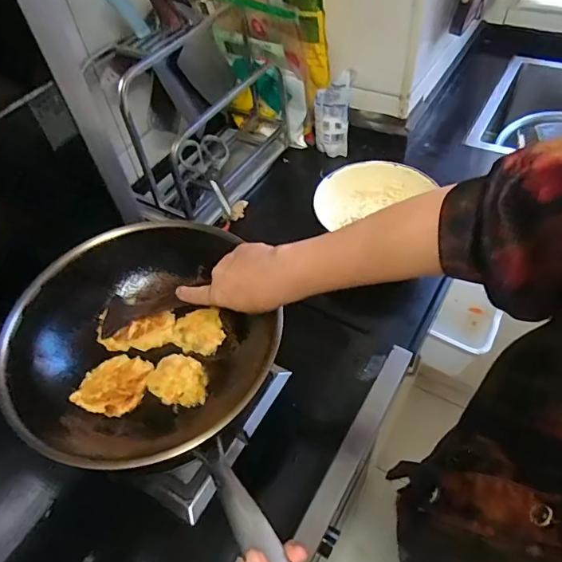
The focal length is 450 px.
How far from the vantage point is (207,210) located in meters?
0.81

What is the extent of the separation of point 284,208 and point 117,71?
1.347 ft

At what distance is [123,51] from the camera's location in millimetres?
716

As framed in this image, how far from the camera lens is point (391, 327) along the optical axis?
0.82 meters

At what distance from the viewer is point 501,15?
3.810ft

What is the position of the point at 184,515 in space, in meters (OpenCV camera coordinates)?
(-0.115, 0.279, 0.523)

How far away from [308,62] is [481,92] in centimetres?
62.3

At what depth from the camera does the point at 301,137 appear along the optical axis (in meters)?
0.95

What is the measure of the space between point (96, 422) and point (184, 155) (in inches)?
21.58

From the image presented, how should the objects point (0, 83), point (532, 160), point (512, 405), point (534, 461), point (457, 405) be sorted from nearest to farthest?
point (534, 461), point (512, 405), point (532, 160), point (0, 83), point (457, 405)

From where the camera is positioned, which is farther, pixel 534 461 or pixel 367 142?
pixel 367 142

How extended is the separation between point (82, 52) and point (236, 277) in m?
0.49

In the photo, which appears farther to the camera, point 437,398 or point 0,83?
point 437,398

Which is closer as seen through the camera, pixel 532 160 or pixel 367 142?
pixel 532 160

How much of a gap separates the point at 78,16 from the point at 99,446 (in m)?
0.61

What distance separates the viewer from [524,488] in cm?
25.7

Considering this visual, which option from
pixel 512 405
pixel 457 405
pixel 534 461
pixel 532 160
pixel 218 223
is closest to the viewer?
pixel 534 461

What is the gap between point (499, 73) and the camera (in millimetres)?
1197

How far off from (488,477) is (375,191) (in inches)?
22.76

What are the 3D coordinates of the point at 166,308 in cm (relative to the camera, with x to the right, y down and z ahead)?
(-16.0, 3.8, 62.7)

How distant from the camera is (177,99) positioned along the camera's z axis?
2.547 ft

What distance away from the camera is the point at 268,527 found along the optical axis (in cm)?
35.9

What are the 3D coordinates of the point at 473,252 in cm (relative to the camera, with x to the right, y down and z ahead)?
(15.4, -2.3, 35.9)
